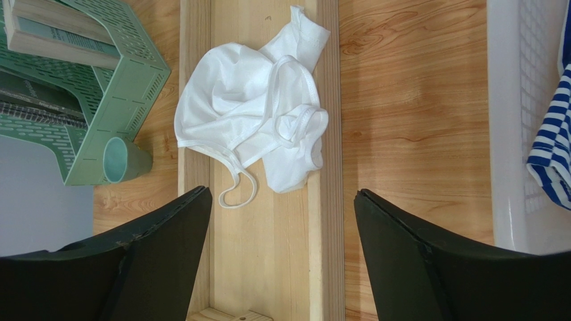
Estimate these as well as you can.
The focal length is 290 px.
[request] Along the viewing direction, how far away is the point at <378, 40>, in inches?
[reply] That's 12.1 inches.
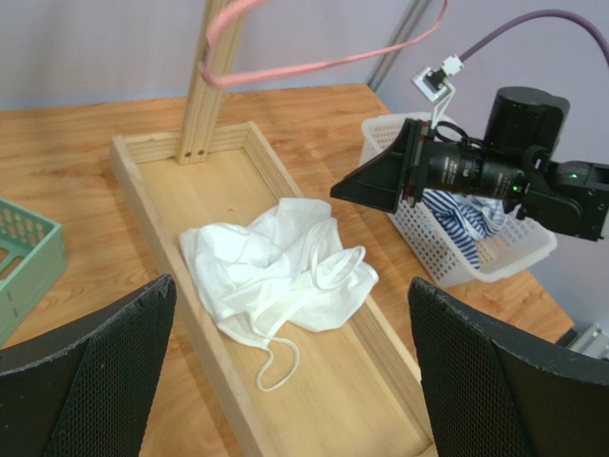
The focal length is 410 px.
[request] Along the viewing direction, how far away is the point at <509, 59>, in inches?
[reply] That's 31.9 inches.
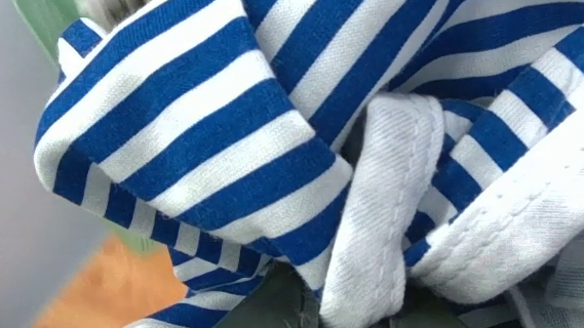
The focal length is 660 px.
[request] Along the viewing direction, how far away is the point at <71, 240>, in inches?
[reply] That's 35.1 inches.
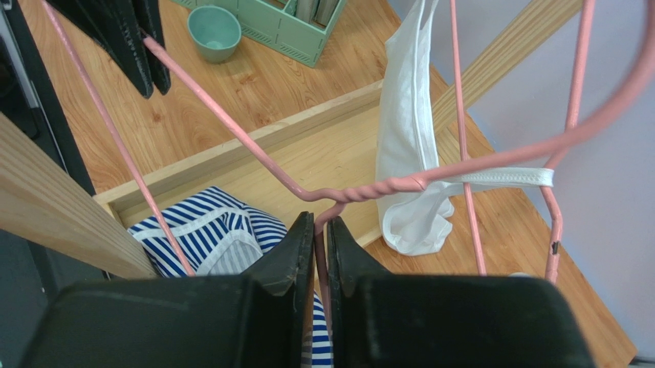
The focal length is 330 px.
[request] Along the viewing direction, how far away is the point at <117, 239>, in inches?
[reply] That's 9.5 inches.
